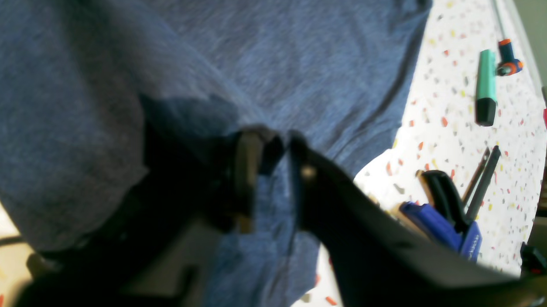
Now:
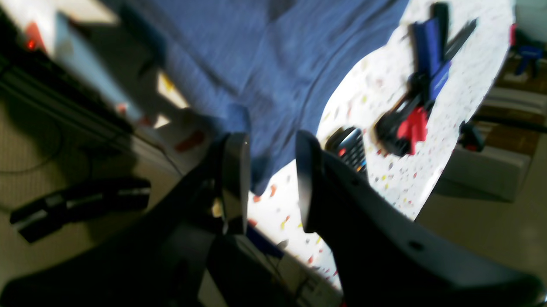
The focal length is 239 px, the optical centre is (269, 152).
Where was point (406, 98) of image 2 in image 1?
hidden
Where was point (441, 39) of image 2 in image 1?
[448, 206]
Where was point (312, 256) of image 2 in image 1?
out of view
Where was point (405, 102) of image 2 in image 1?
hidden
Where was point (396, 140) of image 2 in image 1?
out of view
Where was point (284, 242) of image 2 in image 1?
out of view
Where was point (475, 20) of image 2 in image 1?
[491, 147]
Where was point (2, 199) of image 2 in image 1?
out of view
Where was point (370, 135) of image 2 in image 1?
out of view
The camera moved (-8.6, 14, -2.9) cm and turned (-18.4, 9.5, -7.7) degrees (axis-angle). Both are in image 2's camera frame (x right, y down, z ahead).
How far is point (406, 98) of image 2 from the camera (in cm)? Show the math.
Same point in image 1: hidden, so can't triangulate
Depth by eye ≈ 32.9 cm
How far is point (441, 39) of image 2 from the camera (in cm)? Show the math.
Same point in image 1: (448, 206)
Lens distortion: small
With the camera's turn undone = (448, 206) rotated by (18.4, -9.5, 7.7) degrees = (386, 145)
Disparity in y = 145 - 39 = 106 px
Pixels from centre = 145 - 152 = -7 px
Depth = (focal length * move down - pixels from centre * move ahead) / disparity = (239 * 14 - (-7) * (-2.9)) / 106 = (3346 - 20.3) / 106 = 3325.7 / 106 = 31.4 cm
